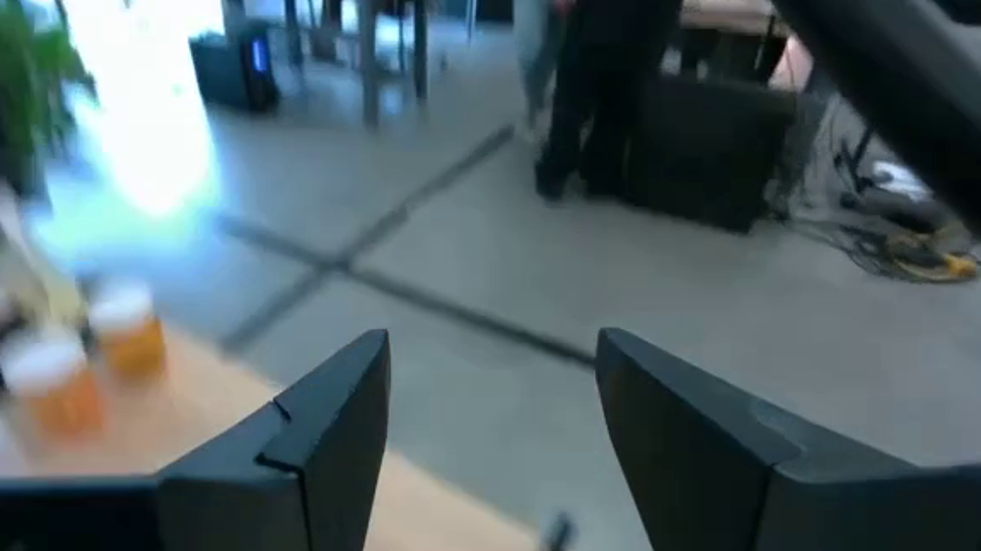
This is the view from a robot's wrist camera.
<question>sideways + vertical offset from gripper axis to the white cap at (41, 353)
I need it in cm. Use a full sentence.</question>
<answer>The sideways and vertical offset from the gripper's axis to the white cap at (41, 353) is 28.7 centimeters to the left and 13.0 centimeters down.</answer>
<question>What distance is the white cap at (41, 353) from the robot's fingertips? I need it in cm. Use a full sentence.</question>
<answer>The Euclidean distance from the gripper fingertips to the white cap at (41, 353) is 38.8 centimeters.</answer>
